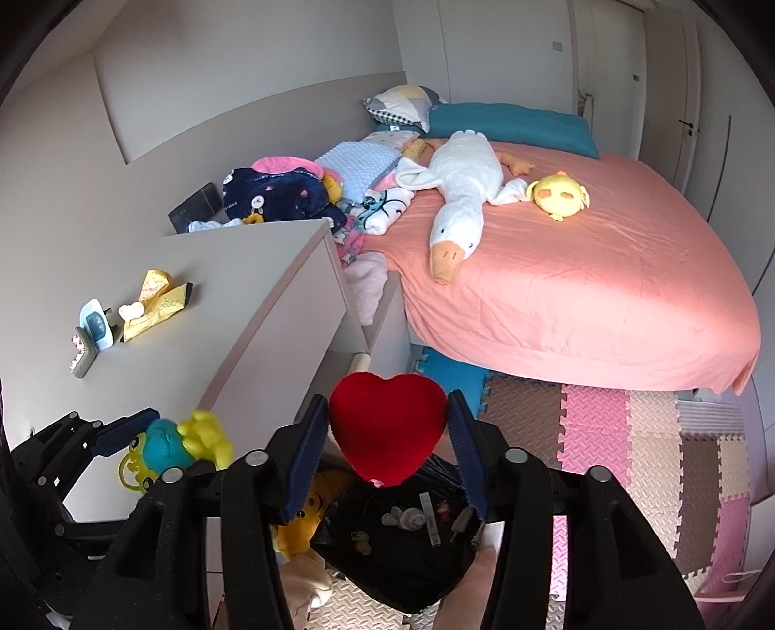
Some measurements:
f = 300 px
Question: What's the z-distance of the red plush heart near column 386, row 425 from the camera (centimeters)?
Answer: 10.3 cm.

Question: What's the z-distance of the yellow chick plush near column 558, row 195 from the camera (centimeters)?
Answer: 78.4 cm.

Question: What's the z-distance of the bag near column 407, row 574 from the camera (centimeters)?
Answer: 59.2 cm.

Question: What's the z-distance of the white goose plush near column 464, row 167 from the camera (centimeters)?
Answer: 85.3 cm.

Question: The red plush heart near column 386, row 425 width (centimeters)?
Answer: 4.2 cm.

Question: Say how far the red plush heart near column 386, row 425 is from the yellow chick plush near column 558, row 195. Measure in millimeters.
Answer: 991 mm.

